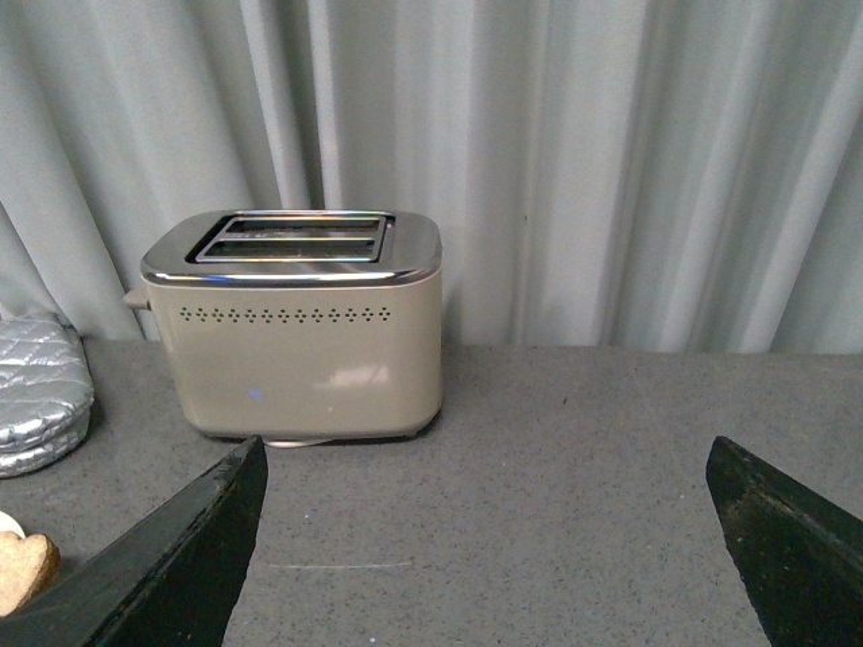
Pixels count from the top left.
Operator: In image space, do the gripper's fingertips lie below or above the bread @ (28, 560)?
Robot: above
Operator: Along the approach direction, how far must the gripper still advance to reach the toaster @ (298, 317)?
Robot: 11.6 inches
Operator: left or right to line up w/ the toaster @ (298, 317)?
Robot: left
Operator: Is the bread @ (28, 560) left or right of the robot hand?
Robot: left
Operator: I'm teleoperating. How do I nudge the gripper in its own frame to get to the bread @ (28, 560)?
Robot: left by 11.1 inches, down by 9.7 inches, forward by 6.2 inches
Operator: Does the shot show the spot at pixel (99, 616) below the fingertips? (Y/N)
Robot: Y
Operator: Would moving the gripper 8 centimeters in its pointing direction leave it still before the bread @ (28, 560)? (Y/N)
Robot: Y
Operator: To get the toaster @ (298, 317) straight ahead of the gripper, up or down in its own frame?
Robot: down
